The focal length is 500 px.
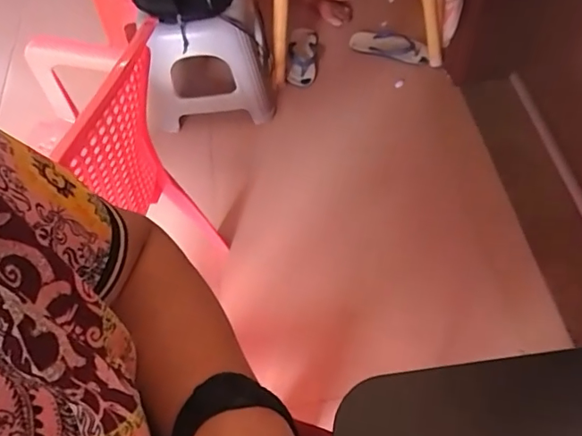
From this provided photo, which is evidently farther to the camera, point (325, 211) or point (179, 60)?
point (325, 211)

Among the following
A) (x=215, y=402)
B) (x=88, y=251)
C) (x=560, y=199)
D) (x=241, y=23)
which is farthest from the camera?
(x=560, y=199)

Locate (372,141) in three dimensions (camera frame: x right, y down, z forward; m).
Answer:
(0.261, -0.244, 1.579)

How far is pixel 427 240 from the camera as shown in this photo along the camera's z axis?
147.4 cm

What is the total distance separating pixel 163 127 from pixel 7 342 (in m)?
1.186

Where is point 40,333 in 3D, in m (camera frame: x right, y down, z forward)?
(-0.104, 0.048, 0.215)

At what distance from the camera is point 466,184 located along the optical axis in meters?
1.442

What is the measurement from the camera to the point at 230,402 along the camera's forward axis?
0.808 feet

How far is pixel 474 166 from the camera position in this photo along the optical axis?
1.429m

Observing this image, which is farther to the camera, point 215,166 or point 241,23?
point 215,166

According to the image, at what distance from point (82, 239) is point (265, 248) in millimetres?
1179

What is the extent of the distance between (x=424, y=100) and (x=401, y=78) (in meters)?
0.100

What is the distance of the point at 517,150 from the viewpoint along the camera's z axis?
4.509ft

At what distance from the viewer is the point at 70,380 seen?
219 millimetres

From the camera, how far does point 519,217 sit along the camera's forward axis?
4.633ft

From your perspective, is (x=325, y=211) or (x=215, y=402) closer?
(x=215, y=402)

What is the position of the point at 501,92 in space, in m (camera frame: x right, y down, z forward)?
(0.591, -0.354, 1.372)

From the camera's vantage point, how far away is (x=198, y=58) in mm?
1193

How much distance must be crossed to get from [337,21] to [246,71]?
463 mm

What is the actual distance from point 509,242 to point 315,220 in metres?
0.557

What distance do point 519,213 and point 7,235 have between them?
4.676 feet

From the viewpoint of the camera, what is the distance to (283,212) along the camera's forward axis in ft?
4.935

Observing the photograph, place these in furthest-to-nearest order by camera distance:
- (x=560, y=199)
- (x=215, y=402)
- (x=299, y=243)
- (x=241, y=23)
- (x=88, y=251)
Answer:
(x=299, y=243)
(x=560, y=199)
(x=241, y=23)
(x=88, y=251)
(x=215, y=402)
